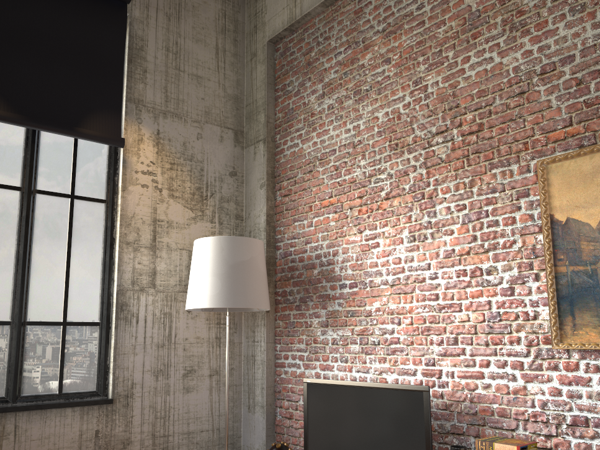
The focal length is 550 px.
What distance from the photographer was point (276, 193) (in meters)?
5.28

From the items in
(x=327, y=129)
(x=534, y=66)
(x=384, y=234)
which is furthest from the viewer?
(x=327, y=129)

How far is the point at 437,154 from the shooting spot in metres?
3.82

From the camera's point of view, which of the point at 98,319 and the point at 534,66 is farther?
the point at 98,319

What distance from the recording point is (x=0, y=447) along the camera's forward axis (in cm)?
384

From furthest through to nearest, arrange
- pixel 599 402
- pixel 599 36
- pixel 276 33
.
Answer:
1. pixel 276 33
2. pixel 599 36
3. pixel 599 402

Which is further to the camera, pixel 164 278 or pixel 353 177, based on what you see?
pixel 164 278

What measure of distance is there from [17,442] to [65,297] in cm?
111

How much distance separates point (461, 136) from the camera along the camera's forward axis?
367 cm

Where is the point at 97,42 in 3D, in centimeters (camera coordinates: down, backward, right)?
(-156, -478, -173)

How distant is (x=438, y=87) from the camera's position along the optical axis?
3.90 meters

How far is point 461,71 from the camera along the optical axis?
12.3 feet

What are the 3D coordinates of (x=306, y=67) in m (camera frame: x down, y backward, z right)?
(-1.44, -5.12, 0.06)

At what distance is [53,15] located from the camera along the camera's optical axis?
457 cm

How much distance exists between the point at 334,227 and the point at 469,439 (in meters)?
1.94

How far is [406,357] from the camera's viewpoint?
3.80m

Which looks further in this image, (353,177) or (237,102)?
(237,102)

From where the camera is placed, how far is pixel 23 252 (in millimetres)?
4222

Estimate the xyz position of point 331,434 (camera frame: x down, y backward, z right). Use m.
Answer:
(1.47, -3.81, 0.22)

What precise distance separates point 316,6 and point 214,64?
3.96 feet

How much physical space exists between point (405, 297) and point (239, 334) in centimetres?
196

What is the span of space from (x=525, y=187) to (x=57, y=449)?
377cm

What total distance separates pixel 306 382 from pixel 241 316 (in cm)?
140
